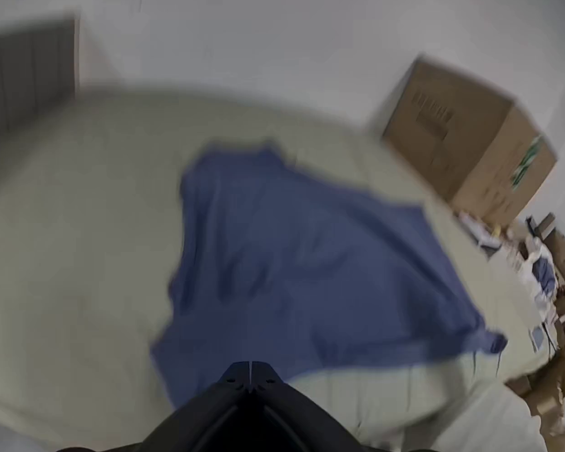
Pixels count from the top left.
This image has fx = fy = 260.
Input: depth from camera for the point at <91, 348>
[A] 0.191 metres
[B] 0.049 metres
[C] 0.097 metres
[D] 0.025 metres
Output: [A]
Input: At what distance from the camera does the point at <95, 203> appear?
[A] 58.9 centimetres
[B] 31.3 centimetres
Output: [B]
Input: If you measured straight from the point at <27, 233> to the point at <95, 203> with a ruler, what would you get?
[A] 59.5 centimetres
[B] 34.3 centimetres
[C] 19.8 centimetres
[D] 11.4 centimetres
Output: [D]
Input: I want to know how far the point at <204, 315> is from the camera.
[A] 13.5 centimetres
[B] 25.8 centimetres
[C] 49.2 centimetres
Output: [B]
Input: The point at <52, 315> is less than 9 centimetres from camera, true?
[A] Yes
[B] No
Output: [B]
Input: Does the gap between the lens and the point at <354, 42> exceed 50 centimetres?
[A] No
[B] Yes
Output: [B]
